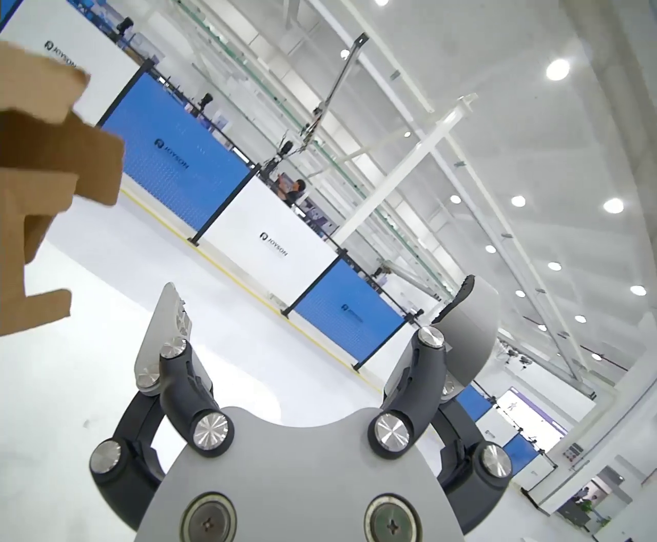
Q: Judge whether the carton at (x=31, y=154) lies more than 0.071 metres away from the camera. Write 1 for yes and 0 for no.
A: 1
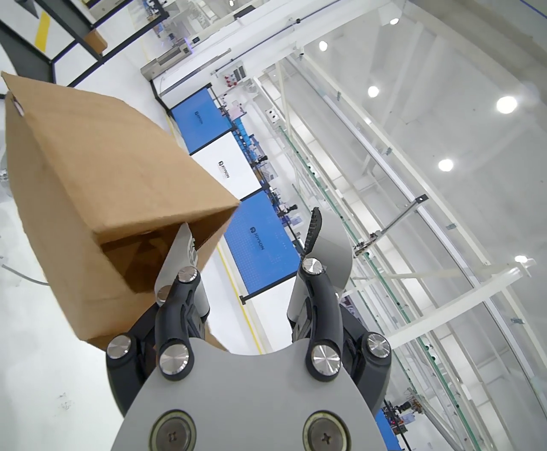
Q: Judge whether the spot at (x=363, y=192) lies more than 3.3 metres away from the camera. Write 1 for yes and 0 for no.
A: 1
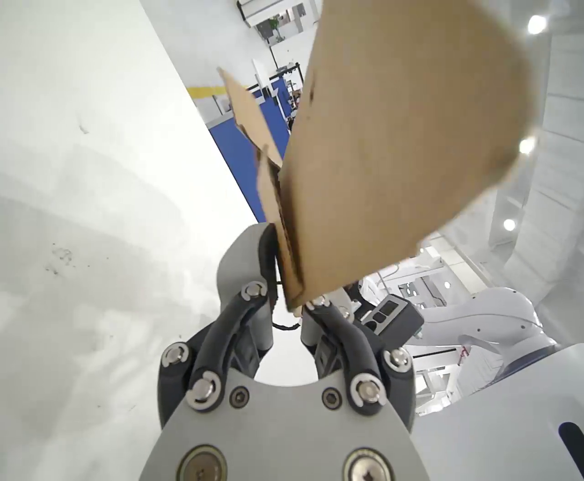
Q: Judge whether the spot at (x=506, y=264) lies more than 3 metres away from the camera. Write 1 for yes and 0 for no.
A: 1
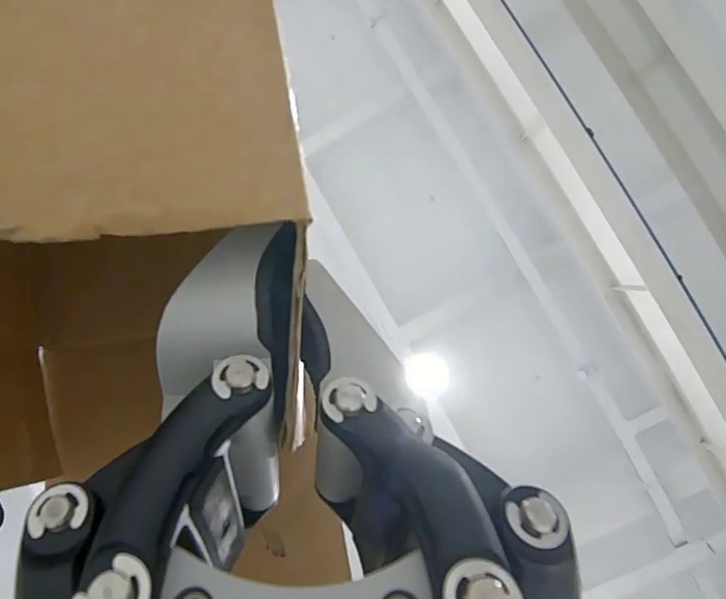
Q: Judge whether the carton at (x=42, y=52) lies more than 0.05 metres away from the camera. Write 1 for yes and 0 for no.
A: 1
